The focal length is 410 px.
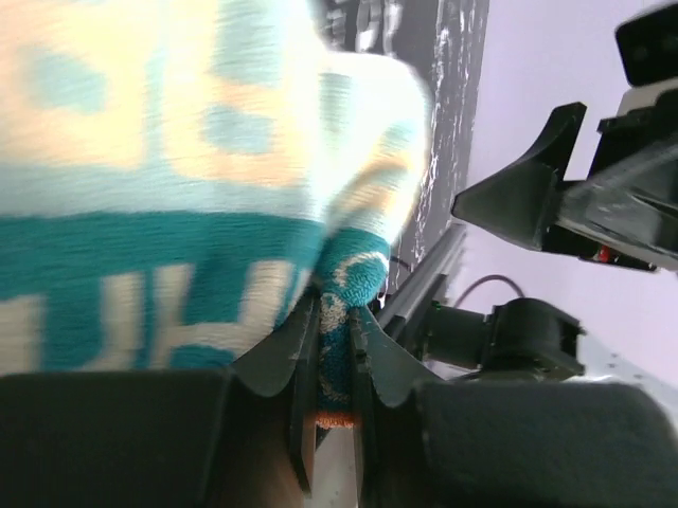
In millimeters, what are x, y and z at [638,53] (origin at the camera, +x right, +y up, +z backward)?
(186, 128, -255)

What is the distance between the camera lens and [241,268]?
4.24 inches

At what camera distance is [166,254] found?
9.4cm

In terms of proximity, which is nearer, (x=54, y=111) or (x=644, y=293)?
(x=54, y=111)

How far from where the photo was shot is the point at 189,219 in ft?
0.32

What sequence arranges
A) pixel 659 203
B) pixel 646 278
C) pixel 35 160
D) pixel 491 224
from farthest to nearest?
1. pixel 646 278
2. pixel 491 224
3. pixel 659 203
4. pixel 35 160

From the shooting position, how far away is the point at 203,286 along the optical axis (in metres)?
0.10

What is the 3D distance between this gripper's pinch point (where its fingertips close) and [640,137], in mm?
227

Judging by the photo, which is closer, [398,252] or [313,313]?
[313,313]

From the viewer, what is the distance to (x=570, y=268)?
0.66 m

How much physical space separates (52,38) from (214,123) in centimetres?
3.4

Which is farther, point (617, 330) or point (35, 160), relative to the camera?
point (617, 330)

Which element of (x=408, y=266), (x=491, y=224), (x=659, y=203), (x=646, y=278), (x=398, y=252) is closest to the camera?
(x=659, y=203)

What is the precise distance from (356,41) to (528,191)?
14.5cm

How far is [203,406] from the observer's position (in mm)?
38

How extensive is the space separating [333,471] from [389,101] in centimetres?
24.2

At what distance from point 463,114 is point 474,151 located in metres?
0.18

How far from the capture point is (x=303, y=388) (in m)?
0.09

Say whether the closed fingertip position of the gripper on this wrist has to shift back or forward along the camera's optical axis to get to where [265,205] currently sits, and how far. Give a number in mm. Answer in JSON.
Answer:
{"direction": "back", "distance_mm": 40}

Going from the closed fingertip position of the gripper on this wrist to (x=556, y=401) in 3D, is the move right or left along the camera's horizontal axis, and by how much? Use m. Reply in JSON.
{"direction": "right", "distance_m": 0.019}

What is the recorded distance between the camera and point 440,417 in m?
0.04

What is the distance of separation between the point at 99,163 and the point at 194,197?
22mm

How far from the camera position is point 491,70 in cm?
62.5

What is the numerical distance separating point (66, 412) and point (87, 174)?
6.0 cm

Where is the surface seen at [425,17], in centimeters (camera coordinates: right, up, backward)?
(6.2, 17.6, -30.0)

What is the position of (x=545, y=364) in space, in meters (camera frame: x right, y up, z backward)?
(0.190, -0.099, -0.381)

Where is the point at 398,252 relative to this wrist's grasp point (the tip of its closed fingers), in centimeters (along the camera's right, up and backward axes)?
(5.0, 2.4, -19.4)
